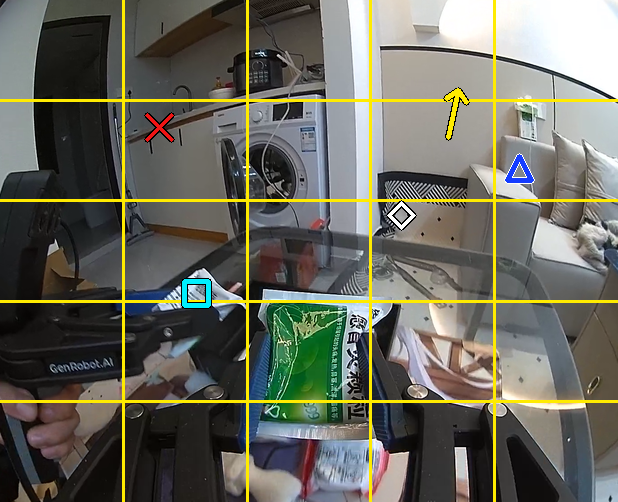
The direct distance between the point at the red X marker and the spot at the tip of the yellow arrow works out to 1.940 m.
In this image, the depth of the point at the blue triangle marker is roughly 1.057 m.
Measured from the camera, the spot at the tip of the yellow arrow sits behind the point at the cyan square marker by 0.963 m.
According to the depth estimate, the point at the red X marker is 1.607 m from the camera.
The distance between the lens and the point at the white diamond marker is 1.621 m.
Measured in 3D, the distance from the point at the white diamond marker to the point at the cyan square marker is 1.590 m.
